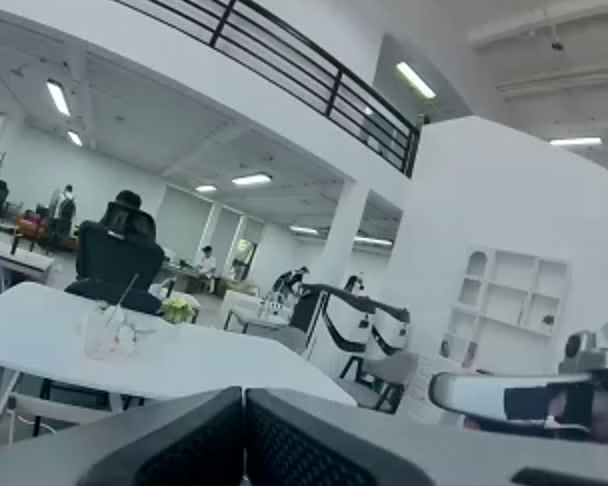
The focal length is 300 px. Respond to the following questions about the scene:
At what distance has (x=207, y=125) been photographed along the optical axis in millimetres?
3610

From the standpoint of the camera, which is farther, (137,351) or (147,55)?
(147,55)

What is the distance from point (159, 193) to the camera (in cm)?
603.3

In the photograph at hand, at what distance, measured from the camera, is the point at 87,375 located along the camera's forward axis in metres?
0.517

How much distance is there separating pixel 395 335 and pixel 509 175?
2172 millimetres

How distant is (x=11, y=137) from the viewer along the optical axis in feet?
13.149

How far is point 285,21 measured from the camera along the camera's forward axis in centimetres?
297.4

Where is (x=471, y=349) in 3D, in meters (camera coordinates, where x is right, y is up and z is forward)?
(1.672, -1.021, 2.829)

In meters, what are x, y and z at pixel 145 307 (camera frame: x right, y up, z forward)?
(-0.635, -0.265, 1.091)

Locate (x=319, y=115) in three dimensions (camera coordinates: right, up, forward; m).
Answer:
(0.194, 1.380, 3.170)

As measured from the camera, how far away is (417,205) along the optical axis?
4.062 m

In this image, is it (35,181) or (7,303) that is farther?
(35,181)

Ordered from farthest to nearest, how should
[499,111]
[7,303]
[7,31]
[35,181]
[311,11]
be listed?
[499,111], [35,181], [311,11], [7,31], [7,303]

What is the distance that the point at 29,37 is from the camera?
2031 millimetres

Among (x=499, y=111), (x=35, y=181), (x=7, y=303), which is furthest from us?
(x=499, y=111)

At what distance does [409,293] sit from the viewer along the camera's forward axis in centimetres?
365.7

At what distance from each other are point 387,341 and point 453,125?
3.011m

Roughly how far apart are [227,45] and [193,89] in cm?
80.2

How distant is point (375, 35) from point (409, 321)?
3975 mm

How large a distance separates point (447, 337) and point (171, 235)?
16.752 feet

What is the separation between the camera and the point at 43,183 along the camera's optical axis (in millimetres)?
4529

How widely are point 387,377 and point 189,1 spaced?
3.812 metres

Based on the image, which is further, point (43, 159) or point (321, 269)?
point (43, 159)
